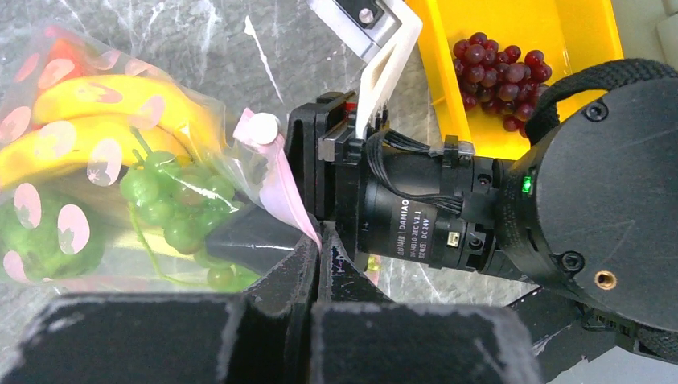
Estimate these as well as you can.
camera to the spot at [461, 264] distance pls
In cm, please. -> about 15.7 centimeters
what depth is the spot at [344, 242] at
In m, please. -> about 0.158 meters
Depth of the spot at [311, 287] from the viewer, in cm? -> about 8.6 centimeters
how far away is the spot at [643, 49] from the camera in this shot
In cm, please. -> about 42.8 centimeters
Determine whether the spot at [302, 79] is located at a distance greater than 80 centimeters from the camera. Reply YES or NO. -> NO
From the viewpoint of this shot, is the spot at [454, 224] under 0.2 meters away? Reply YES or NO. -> YES
